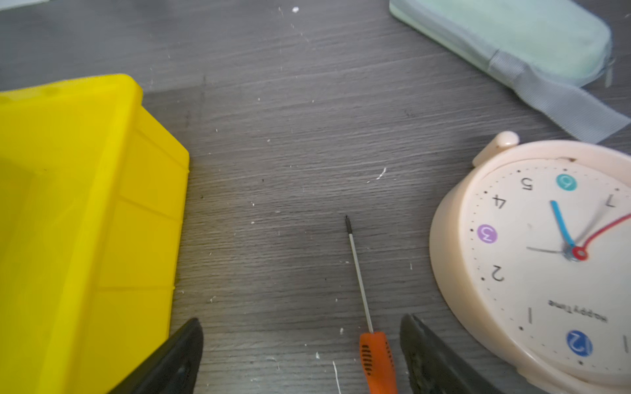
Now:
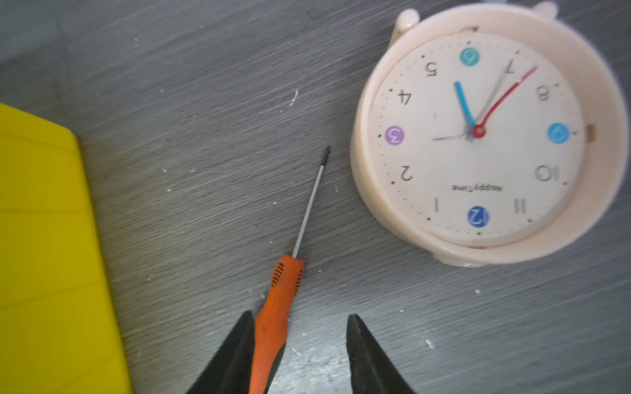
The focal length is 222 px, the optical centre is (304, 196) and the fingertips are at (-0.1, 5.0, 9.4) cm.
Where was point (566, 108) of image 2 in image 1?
out of view
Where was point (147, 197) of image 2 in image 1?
[231, 223]
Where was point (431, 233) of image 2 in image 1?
[526, 345]
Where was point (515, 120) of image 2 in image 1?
[620, 253]
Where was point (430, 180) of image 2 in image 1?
[523, 287]
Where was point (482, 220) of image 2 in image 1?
[585, 348]
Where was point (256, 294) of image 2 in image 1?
[311, 351]
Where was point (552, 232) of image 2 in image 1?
out of view
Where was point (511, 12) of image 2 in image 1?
[611, 155]
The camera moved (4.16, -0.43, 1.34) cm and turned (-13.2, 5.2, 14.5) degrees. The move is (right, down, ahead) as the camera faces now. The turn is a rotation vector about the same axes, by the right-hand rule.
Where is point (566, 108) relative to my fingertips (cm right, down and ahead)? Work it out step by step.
In image 1: out of view, so can't triangulate
Estimated depth ≈ 11.3 cm
Right of the camera ≈ 13.4 cm
Down from the camera ≈ -4.2 cm
Offset = (right, down, depth) - fingertips = (13.4, -4.2, 11.3) - (-0.1, 5.0, 9.4) = (13.5, -9.2, 1.9) cm
Between the fingers? no
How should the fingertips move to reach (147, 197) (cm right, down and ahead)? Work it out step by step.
In image 1: (231, 223)
Lens distortion: small
Corrected for the turn = (231, 223) rotated by (13.2, -5.2, -14.5) degrees = (212, 193)
Parallax in x = 212 - 147 = 65 px
Pixels from centre = 212 - 304 = -92 px
Depth = (focal length · move right - pixels from centre · move ahead) / parallax = (222 · 4.16 - (-92) · 1.34) / 65 = (923.52 - (-123.28)) / 65 = 1046.8 / 65 = 16.1 cm
Right of the camera = (x - centre x) · depth / focal length = (147 - 304) · 16.1 / 222 = -11.4 cm
Down from the camera = (y - centre y) · depth / focal length = (197 - 196) · 16.1 / 222 = 0.1 cm
Offset = (right, down, depth) - fingertips = (-11.4, 0.1, 16.1) - (-0.1, 5.0, 9.4) = (-11.3, -4.9, 6.7) cm
Between the fingers? no
